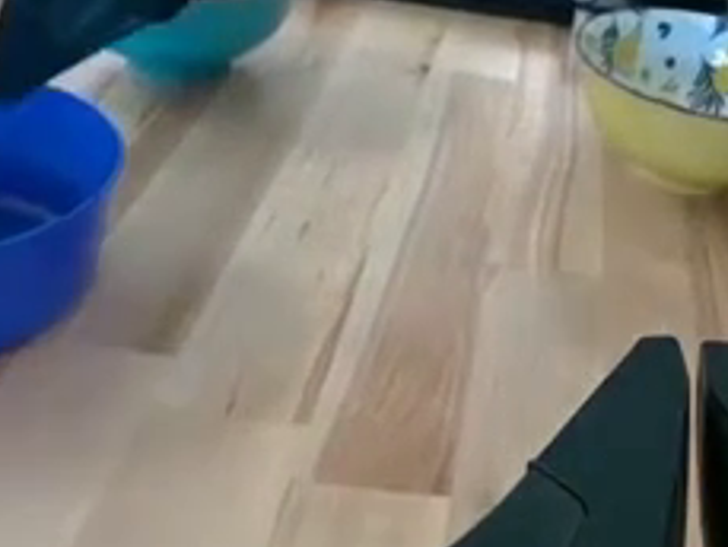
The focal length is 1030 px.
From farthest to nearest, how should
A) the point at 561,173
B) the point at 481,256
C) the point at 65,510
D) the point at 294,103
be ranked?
1. the point at 294,103
2. the point at 561,173
3. the point at 481,256
4. the point at 65,510

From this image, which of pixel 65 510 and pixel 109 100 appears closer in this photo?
pixel 65 510

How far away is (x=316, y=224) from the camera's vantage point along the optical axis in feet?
1.33

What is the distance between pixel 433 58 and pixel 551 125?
0.09 m

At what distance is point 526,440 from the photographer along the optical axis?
310mm

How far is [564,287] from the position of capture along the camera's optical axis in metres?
0.38

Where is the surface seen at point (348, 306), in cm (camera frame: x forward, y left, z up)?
(36.2, 0.3, -1.1)

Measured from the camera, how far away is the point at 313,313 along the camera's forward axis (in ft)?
1.18

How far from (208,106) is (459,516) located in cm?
25.7

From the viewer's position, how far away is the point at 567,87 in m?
0.52

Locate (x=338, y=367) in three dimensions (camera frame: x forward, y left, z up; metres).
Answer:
(0.337, 0.006, -0.029)

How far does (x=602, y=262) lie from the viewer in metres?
0.39

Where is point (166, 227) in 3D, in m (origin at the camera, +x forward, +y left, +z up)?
(0.399, 0.068, 0.017)

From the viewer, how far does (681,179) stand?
421mm

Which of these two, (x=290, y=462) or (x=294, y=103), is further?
(x=294, y=103)

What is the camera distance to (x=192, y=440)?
0.31 m

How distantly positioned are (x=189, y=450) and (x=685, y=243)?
0.688 ft

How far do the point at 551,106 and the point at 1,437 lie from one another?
0.30m

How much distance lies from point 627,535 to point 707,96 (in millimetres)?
443

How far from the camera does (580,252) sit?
1.296ft

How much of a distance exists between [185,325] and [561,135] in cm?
20.9

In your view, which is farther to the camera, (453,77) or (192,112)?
(453,77)

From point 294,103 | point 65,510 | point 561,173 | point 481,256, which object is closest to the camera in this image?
point 65,510
